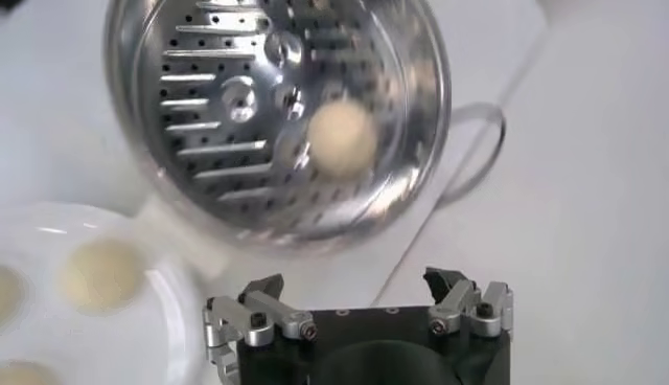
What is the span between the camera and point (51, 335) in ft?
1.29

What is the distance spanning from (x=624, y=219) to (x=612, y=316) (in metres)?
0.20

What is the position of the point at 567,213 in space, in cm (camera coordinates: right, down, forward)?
(43.9, 3.3, 66.1)

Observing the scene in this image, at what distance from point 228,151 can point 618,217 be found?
30.13 inches

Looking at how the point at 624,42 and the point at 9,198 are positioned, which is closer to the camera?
the point at 9,198

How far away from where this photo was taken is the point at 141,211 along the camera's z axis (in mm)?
433

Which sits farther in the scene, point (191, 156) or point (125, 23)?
point (191, 156)

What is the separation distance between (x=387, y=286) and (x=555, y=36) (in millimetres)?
594

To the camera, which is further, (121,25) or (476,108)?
(476,108)

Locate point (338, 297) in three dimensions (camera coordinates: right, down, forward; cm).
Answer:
(0.0, 15.0, 51.6)

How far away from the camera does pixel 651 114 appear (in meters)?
0.75

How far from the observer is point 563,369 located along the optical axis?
0.63 m

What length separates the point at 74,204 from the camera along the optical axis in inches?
16.04

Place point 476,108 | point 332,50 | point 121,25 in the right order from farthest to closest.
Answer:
point 476,108
point 332,50
point 121,25

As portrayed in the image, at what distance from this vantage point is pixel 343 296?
1.702 ft

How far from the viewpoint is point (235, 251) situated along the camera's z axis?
18.50 inches

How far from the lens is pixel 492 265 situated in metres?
0.60

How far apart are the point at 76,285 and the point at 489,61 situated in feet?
2.35

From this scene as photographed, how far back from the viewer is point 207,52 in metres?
0.33

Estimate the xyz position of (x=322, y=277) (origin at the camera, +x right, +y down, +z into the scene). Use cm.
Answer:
(-2.3, 11.9, 50.9)

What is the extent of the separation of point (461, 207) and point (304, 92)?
36.3 cm

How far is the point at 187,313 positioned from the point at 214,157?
22.0cm

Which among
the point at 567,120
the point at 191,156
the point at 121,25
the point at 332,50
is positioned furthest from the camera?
the point at 567,120
